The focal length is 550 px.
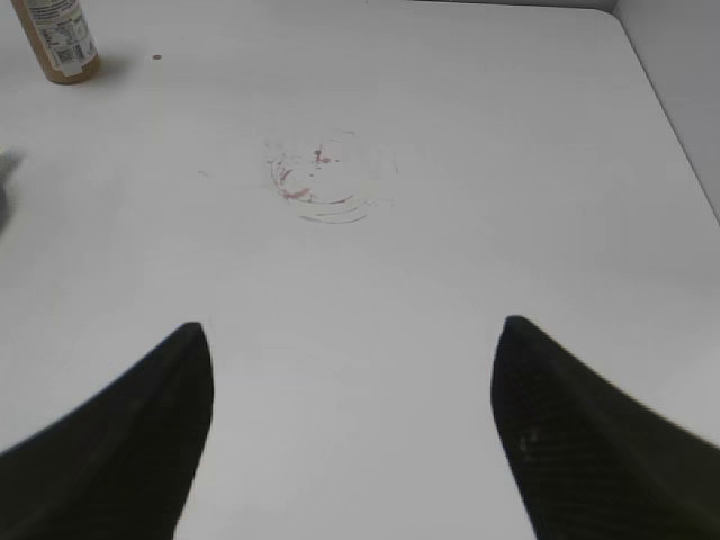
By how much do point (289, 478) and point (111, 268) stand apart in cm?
19.0

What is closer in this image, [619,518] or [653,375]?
[619,518]

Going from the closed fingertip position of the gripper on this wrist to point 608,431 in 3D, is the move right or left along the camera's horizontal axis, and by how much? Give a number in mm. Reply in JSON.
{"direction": "right", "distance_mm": 35}

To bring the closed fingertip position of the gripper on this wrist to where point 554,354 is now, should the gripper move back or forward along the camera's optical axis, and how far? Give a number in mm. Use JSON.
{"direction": "back", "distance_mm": 20}

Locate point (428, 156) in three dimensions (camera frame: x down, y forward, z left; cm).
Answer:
(-7.8, 46.2, -5.5)

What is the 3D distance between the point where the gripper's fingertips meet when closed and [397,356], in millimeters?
230

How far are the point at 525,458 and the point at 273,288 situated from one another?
28.4cm

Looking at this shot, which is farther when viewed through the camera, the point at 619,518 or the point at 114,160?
the point at 114,160

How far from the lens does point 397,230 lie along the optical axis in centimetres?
41.0

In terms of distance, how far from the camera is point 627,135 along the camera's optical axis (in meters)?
0.49

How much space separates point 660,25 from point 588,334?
0.35 meters

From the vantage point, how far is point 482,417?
323mm

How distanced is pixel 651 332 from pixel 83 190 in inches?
16.44

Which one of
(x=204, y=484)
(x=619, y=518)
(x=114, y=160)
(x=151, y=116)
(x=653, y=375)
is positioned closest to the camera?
(x=619, y=518)

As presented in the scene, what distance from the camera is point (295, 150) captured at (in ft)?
1.51

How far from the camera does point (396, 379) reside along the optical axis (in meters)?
0.34

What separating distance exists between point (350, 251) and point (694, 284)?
0.24 metres

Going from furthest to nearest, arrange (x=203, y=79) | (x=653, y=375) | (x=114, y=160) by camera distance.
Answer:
(x=203, y=79), (x=114, y=160), (x=653, y=375)

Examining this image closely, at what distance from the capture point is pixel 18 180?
42.9 cm

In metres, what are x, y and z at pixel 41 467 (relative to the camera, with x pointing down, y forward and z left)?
(0.027, 0.069, 0.040)

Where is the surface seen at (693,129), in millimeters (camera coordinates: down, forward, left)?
(-101, 470, -279)

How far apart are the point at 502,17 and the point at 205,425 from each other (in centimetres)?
60.6

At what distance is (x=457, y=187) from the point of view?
0.44 meters

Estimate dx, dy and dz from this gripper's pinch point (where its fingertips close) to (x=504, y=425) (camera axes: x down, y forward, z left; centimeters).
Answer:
(1.1, -0.6, -3.1)

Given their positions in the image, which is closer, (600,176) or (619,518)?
(619,518)

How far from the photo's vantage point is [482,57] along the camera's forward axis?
1.836 feet

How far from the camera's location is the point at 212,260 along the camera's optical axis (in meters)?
0.39
